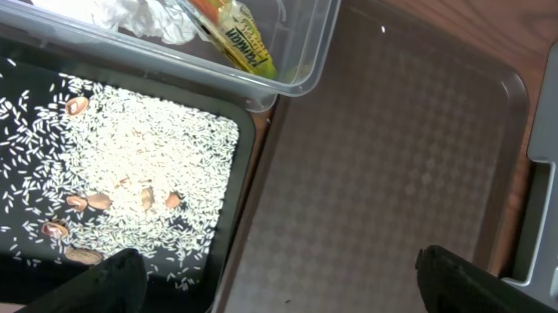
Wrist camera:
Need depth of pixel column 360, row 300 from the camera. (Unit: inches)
Estimated at 14 in.
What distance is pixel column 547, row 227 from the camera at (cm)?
It's about 37 cm away.
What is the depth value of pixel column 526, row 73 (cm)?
Close to 41 cm.
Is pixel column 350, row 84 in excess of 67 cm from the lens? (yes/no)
no
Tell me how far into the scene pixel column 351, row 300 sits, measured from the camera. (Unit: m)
I'd estimate 0.35 m.
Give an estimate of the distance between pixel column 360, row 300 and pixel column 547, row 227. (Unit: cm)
Close to 23 cm.
